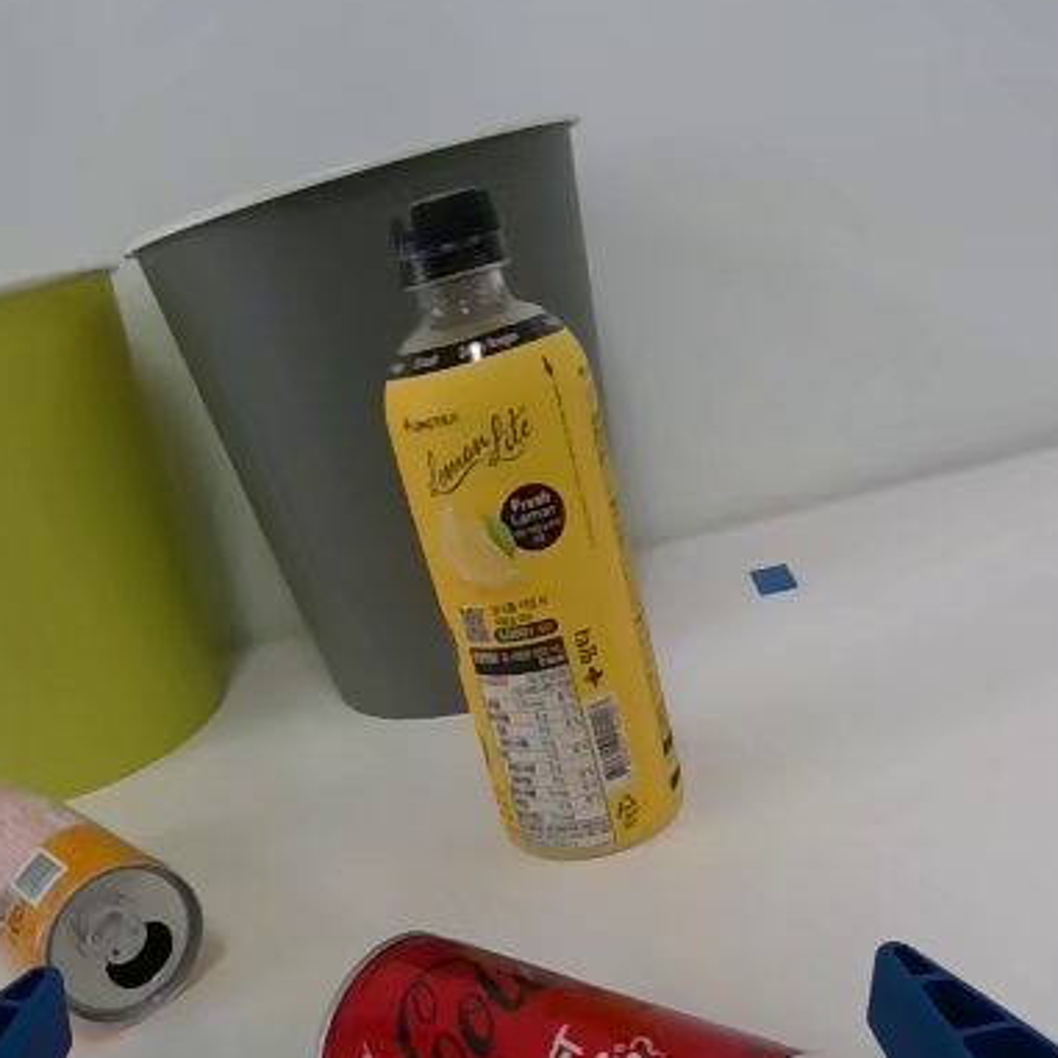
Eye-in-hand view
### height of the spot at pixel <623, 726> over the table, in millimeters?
44

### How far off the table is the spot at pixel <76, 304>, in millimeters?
216

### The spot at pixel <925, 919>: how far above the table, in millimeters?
0

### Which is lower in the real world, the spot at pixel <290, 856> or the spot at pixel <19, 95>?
spot at pixel <290, 856>

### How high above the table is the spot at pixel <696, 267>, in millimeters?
148

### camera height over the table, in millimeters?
196

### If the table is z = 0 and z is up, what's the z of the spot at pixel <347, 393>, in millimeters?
152

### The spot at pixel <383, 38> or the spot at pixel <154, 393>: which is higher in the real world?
spot at pixel <383, 38>

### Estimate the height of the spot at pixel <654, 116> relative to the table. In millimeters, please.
227

